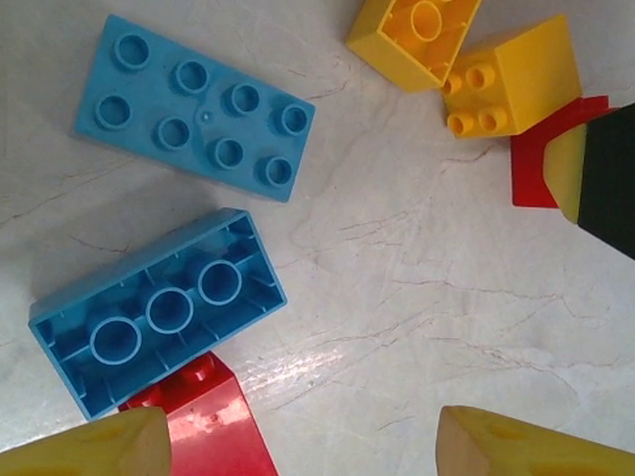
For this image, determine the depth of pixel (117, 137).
13.1 cm
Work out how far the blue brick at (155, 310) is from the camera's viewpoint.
14.3 cm
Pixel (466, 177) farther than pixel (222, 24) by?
5.7 cm
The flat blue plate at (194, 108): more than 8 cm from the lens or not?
yes
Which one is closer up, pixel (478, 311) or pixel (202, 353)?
pixel (202, 353)
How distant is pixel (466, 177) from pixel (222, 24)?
11.6 cm
